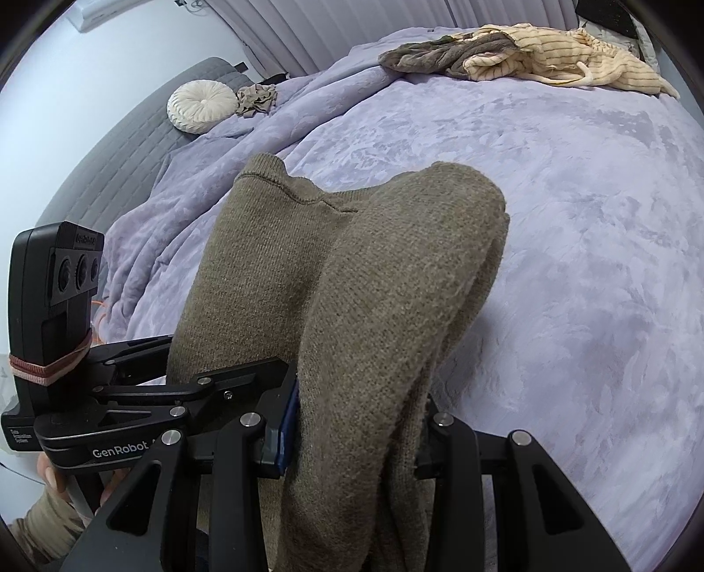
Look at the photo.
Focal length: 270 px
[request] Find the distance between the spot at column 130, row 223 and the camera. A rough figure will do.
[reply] Its depth is about 0.60 m.
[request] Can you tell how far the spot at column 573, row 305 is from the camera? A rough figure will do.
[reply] About 0.15 m from the camera.
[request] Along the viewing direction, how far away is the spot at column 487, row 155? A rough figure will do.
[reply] Roughly 0.27 m.
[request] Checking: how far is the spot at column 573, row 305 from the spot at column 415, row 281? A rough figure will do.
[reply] The distance is about 0.17 m.
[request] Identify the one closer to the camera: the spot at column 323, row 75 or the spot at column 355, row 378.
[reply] Closer: the spot at column 355, row 378
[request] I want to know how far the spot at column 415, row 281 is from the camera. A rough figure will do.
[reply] Roughly 0.08 m from the viewpoint.
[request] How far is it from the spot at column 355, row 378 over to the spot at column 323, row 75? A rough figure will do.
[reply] My estimate is 1.14 m.
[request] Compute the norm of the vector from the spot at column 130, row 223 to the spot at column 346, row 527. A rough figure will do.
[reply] 0.90 m or so.
